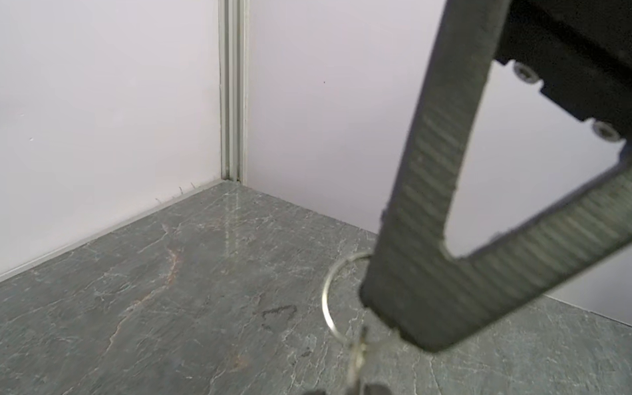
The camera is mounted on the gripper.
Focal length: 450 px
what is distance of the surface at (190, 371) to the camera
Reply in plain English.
Seen from the camera, the surface at (190, 371) lies at a depth of 0.446 meters.
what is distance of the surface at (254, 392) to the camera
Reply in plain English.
Seen from the camera, the surface at (254, 392) lies at a depth of 0.429 meters.
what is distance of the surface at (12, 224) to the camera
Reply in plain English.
Seen from the camera, the surface at (12, 224) lies at a depth of 0.580 meters.
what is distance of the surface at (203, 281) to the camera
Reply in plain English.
Seen from the camera, the surface at (203, 281) lies at a depth of 0.568 meters.
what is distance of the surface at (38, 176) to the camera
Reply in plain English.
Seen from the camera, the surface at (38, 176) lies at a depth of 0.593 meters.
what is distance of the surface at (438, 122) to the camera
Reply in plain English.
Seen from the camera, the surface at (438, 122) lies at a depth of 0.072 meters.
